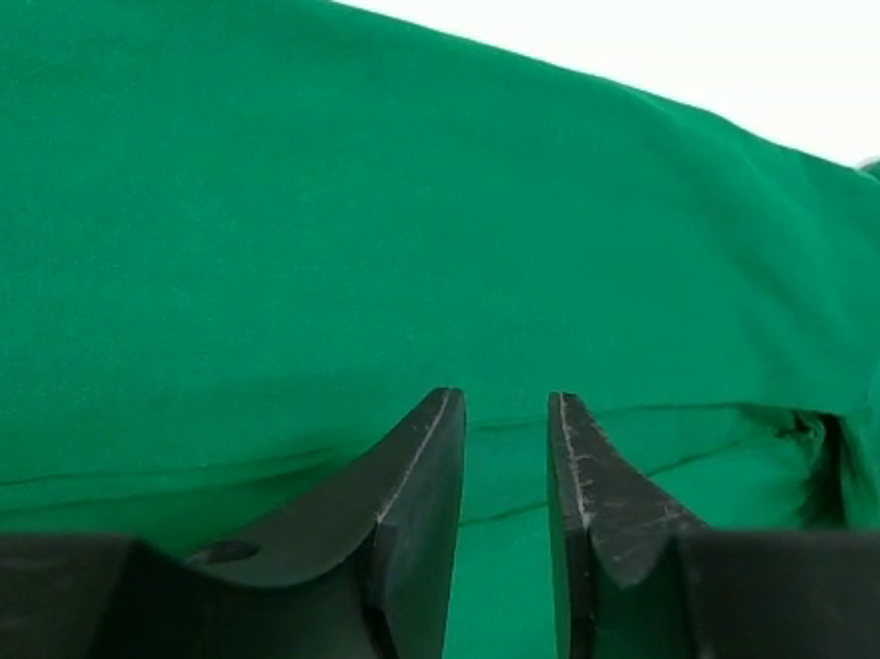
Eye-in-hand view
Horizontally, the green cloth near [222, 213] is offset from the gripper to the left.
The green cloth lies ahead of the gripper tips, along the gripper axis, by 1.6 inches.
